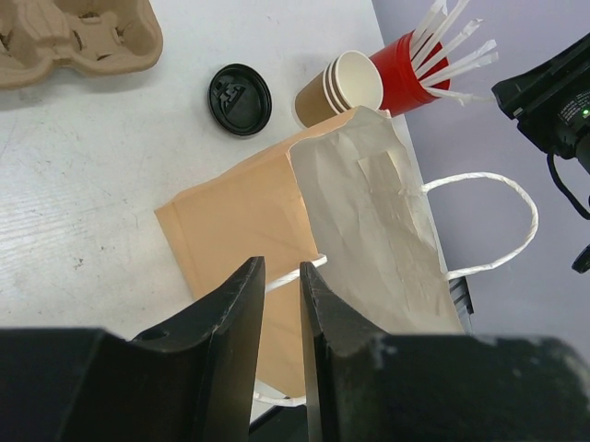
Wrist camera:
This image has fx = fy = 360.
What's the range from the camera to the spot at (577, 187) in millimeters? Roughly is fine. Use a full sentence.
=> The camera sees the spot at (577, 187) at a depth of 601 millimetres.
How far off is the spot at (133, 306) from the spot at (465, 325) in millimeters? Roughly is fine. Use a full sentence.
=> In the real scene, the spot at (465, 325) and the spot at (133, 306) are separated by 691 millimetres, point to point.
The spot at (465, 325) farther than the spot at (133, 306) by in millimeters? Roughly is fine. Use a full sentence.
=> In this image, the spot at (465, 325) is behind the spot at (133, 306) by roughly 394 millimetres.
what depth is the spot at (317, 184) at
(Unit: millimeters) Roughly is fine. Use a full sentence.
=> The spot at (317, 184) is at a depth of 361 millimetres.
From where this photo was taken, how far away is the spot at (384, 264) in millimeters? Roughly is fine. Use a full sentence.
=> The range from the camera to the spot at (384, 264) is 342 millimetres.
